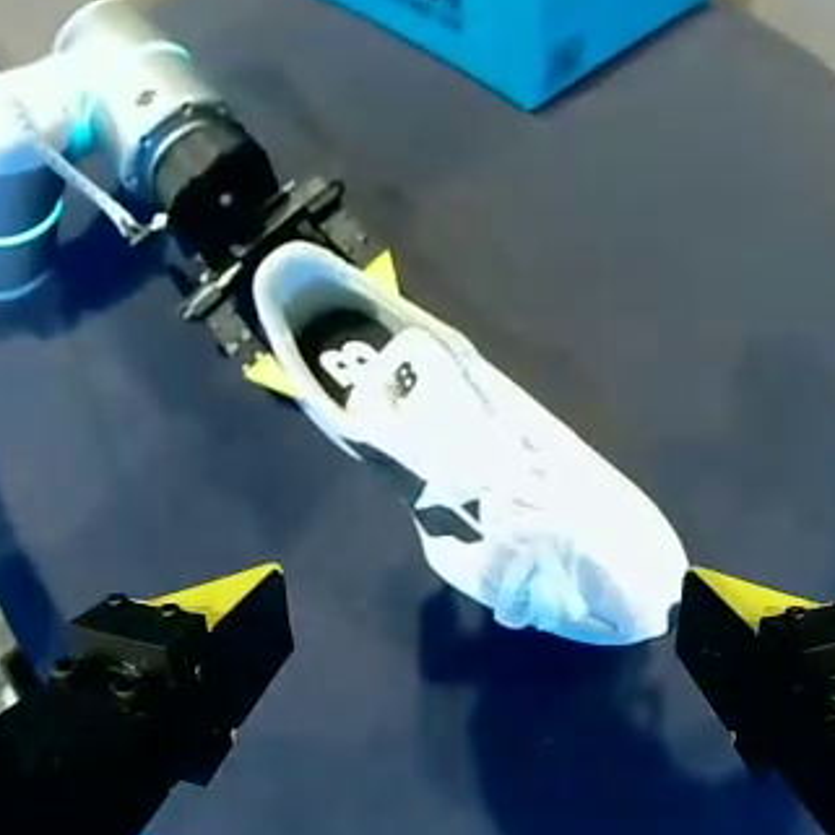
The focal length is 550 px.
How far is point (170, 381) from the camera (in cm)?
36.4
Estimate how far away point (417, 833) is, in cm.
26.5
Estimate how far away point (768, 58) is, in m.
0.453
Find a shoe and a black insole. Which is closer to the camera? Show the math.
Shoe: at (534, 529), depth ≈ 24.3 cm
Black insole: at (331, 329), depth ≈ 32.4 cm
Compare the depths: 24.3 < 32.4
Closer: shoe
